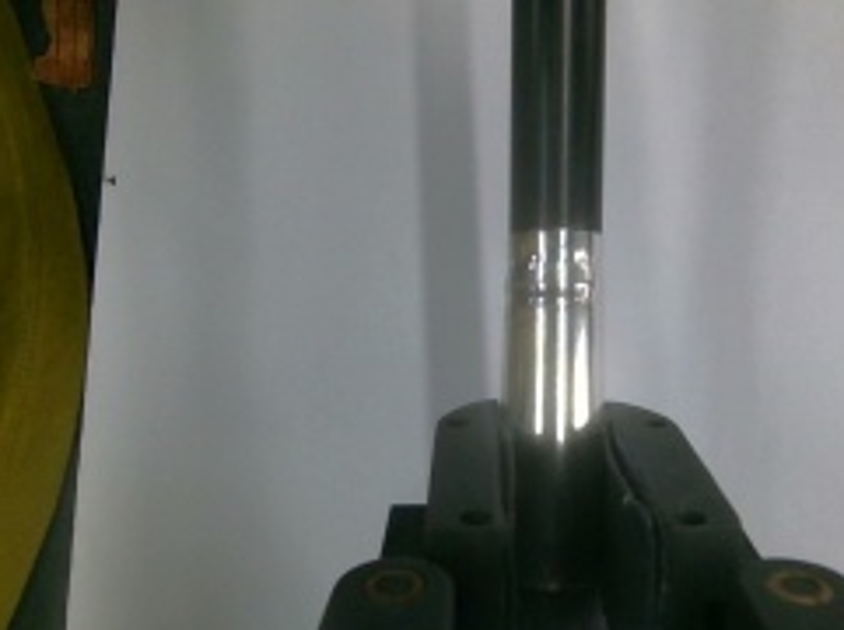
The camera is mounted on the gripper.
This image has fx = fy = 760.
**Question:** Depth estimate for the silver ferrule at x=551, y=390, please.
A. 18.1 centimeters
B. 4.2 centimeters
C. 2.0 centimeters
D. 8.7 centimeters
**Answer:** D

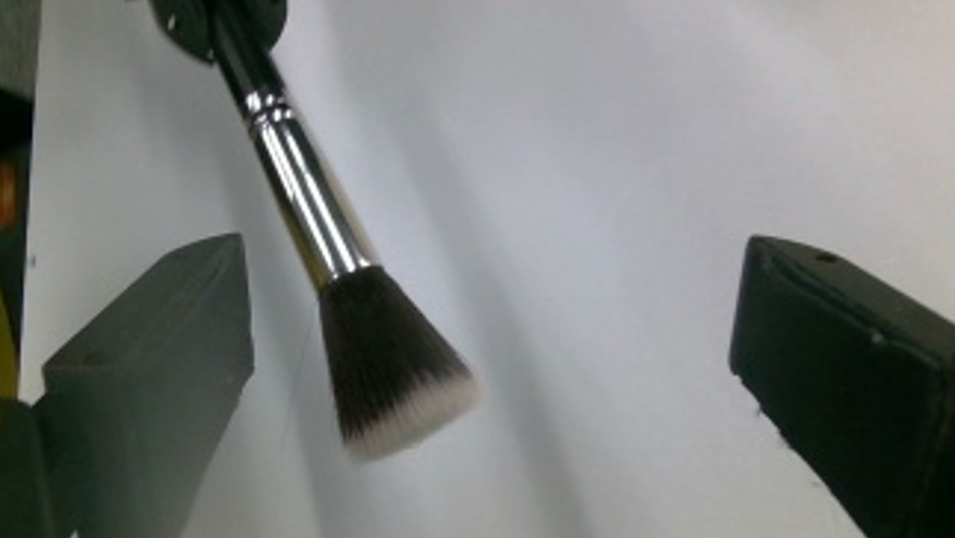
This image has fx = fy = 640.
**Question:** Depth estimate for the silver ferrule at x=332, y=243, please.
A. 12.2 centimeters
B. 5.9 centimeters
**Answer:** A

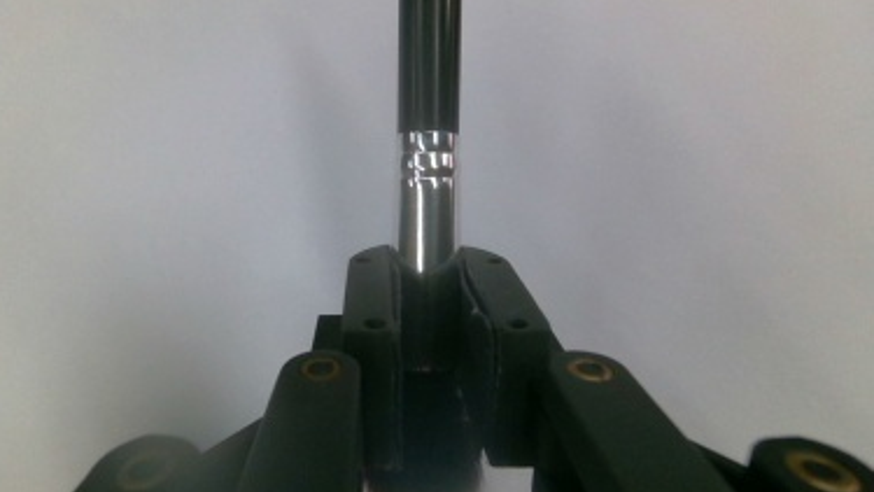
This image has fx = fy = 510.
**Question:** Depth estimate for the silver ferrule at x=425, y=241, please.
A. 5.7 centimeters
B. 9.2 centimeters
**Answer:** B

